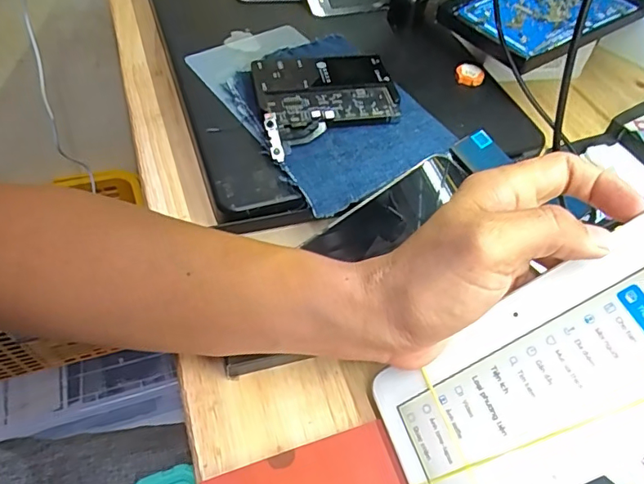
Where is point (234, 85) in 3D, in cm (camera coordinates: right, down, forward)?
(-6.7, -12.1, 39.6)

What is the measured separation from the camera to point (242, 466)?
24.9 cm

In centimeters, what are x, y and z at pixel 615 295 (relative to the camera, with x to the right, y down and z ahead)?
(12.6, 2.3, 22.0)

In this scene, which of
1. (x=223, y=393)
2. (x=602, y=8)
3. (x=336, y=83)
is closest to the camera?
(x=223, y=393)

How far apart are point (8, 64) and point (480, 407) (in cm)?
69.7

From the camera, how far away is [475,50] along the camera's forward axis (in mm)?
438

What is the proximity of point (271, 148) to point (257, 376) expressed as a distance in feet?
0.506

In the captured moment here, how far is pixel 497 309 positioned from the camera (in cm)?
24.5

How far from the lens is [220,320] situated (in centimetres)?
24.1

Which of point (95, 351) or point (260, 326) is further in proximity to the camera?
point (95, 351)

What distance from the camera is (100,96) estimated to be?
2.482ft

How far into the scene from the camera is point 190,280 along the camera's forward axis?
24.2cm

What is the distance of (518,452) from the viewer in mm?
221

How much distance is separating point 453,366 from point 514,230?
0.083 m

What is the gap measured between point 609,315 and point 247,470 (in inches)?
7.08

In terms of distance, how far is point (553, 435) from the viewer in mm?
216

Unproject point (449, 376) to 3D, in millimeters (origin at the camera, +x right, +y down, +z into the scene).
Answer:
(62, 66, 251)

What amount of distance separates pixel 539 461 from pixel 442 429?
45 millimetres

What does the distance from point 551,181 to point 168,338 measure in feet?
0.653

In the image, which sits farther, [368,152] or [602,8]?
[602,8]

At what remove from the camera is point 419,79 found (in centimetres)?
44.6

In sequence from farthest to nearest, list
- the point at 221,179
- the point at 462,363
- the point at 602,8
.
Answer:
the point at 602,8, the point at 221,179, the point at 462,363

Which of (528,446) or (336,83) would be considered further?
(336,83)
